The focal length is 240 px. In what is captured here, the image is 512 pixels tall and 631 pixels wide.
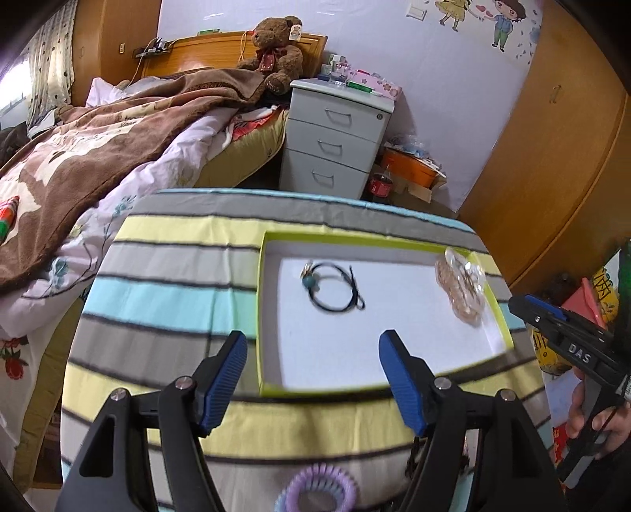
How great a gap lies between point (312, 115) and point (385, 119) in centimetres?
28.0

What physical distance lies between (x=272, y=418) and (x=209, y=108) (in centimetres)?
80.3

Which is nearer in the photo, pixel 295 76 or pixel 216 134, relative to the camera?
pixel 216 134

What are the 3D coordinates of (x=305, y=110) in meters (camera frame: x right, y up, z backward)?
(-0.027, 0.628, -0.794)

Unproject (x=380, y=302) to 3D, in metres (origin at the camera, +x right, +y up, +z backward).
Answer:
(0.071, -0.032, -0.243)

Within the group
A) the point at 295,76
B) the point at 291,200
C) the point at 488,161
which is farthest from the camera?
the point at 488,161

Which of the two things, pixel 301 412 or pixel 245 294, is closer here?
pixel 301 412

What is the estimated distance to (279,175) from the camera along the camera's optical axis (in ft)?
3.61

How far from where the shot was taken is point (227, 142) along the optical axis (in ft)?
2.18

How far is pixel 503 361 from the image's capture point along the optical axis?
221 millimetres

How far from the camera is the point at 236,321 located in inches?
7.95

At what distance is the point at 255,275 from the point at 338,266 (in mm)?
90

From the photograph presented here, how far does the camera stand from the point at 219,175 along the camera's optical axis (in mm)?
671

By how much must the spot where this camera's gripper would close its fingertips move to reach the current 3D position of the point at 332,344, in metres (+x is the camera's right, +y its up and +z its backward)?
(0.018, -0.029, -0.074)

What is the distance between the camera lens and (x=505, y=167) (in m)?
0.79

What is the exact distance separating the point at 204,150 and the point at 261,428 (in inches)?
25.21

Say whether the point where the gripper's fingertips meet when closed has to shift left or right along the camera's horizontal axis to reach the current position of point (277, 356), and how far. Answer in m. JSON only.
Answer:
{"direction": "left", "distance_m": 0.028}

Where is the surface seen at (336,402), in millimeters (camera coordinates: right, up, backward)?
(20, -106, -175)

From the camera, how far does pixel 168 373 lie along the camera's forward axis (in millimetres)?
159

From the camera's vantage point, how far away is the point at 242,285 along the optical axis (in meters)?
0.23

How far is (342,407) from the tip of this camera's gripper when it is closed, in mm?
89

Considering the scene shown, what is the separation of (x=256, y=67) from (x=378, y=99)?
0.57 meters

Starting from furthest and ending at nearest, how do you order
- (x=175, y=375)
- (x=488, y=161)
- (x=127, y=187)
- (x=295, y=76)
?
(x=488, y=161), (x=295, y=76), (x=127, y=187), (x=175, y=375)

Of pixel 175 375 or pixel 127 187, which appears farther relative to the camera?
pixel 127 187

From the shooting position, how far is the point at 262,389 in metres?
0.15

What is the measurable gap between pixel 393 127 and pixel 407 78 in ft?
0.99

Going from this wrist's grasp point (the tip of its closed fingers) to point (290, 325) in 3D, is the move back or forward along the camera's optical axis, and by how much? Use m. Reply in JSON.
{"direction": "forward", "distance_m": 0.078}
